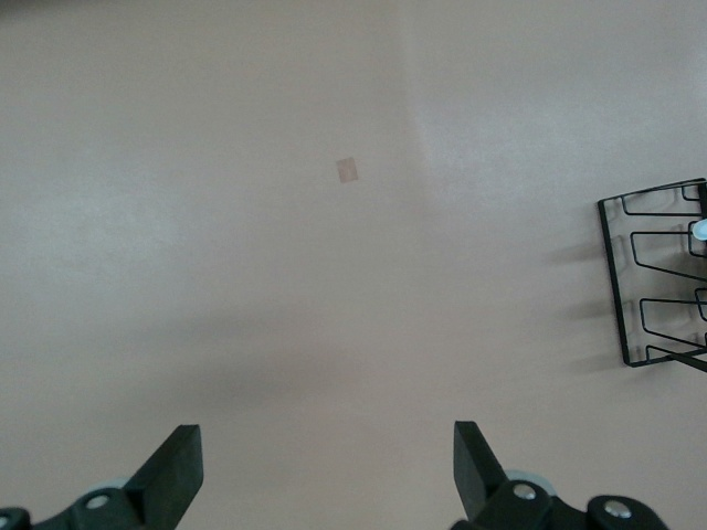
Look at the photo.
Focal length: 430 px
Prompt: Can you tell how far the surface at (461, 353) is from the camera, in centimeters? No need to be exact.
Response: 57

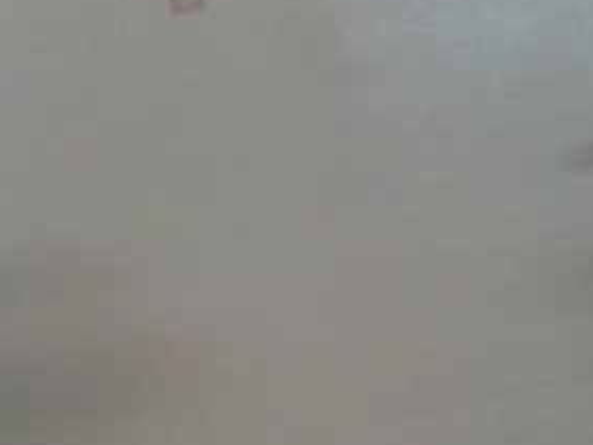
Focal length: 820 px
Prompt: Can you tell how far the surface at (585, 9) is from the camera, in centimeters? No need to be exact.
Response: 57

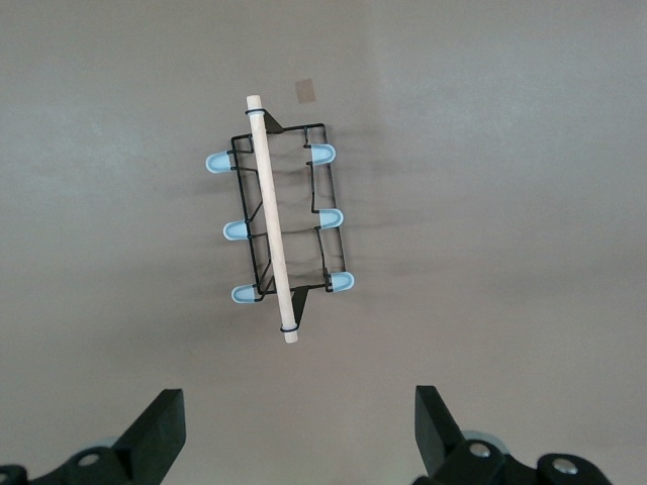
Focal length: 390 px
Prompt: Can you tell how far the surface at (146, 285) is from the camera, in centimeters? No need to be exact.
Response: 58

